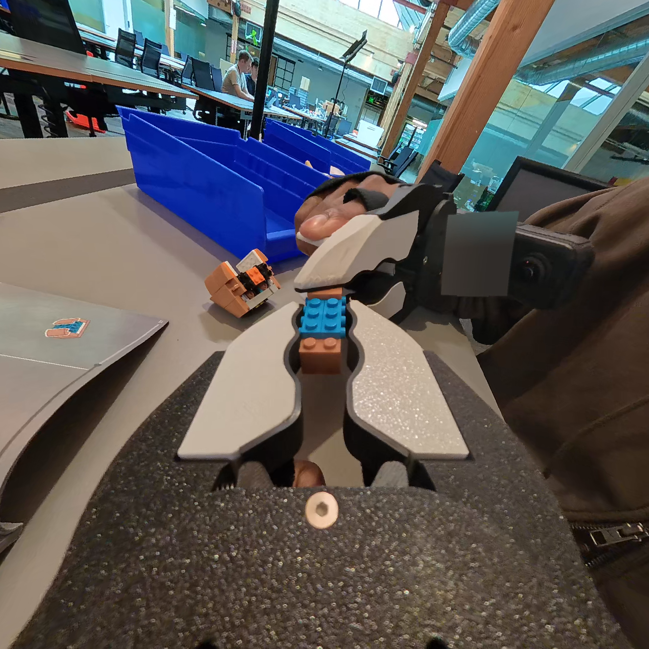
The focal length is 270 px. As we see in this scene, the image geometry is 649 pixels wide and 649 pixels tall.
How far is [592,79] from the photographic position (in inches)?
118.15

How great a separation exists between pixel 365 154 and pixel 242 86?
217.8 cm

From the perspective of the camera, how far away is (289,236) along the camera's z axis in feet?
1.16

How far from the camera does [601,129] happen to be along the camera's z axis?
219.2 cm

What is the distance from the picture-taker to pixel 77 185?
379 millimetres

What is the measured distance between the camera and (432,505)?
50mm

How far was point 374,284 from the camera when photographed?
177mm

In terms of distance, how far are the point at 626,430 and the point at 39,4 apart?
143.96 inches

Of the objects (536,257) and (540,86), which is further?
(540,86)

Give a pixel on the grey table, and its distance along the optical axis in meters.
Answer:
[105, 253], 0.288 meters

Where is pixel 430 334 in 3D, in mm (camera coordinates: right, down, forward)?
(145, 14, 373)

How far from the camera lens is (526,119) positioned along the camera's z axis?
350.4 cm

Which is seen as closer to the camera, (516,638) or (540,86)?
(516,638)

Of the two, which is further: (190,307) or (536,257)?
(190,307)

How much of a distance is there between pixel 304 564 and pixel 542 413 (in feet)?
1.15

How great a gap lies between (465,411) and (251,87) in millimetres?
5935

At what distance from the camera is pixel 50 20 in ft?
6.50

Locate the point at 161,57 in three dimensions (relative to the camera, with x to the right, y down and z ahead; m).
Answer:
(-2.868, -4.693, 4.789)

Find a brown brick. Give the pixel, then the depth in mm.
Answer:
(320, 356), 105 mm

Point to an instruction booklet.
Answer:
[70, 337]
